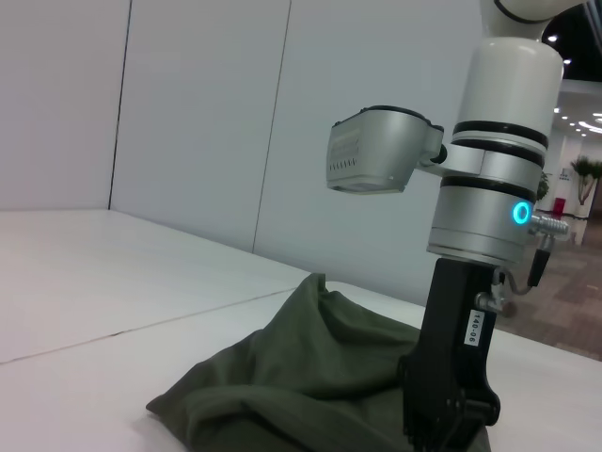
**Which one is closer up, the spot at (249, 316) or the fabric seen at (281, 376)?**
the fabric seen at (281, 376)

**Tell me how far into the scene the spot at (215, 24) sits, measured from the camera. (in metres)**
~1.132m

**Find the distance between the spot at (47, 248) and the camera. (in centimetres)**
~91.8cm

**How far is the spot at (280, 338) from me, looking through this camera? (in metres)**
~0.532m

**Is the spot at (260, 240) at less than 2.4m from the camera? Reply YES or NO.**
YES

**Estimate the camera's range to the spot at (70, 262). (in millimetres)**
~860mm

